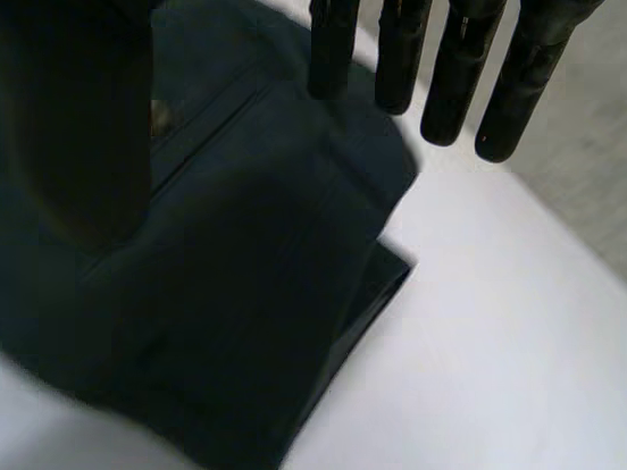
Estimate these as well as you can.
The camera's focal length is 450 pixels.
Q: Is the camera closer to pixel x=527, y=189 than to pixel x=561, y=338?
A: No.
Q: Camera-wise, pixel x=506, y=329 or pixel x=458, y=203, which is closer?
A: Pixel x=506, y=329.
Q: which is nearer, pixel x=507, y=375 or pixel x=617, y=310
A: Pixel x=507, y=375.
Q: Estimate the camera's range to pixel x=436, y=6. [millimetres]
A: 670 mm.
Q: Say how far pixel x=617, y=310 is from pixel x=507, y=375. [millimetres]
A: 328 mm.
